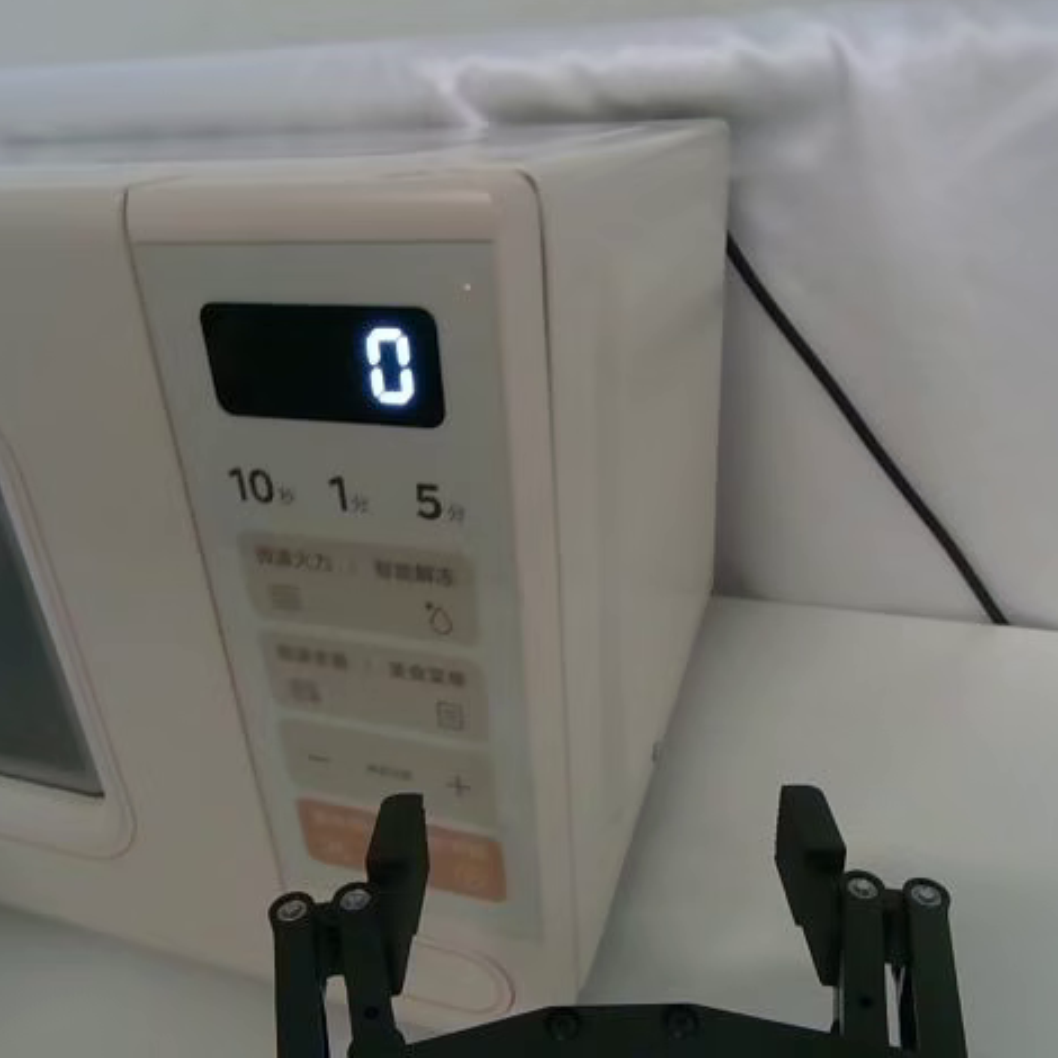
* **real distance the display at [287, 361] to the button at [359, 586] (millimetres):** 51
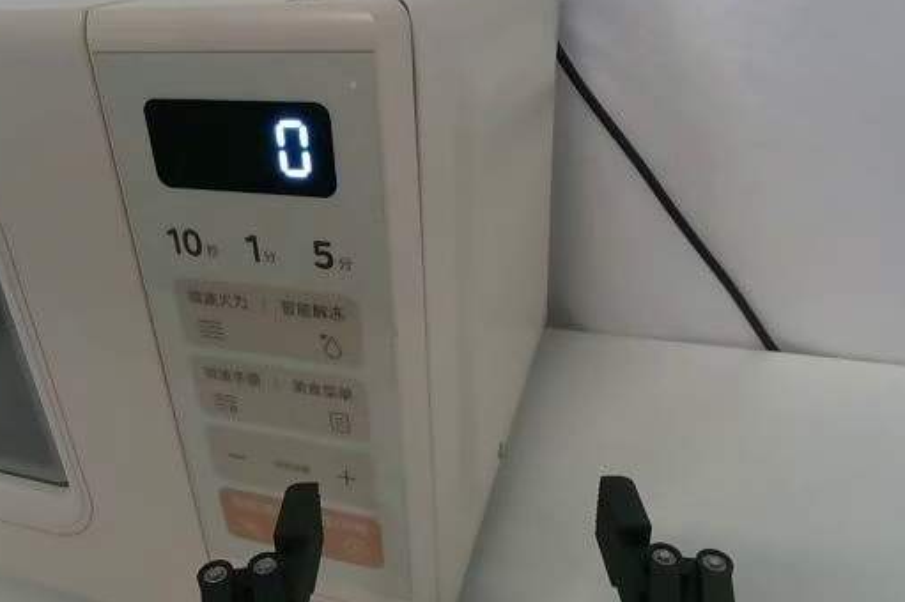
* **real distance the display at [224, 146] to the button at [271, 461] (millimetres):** 101
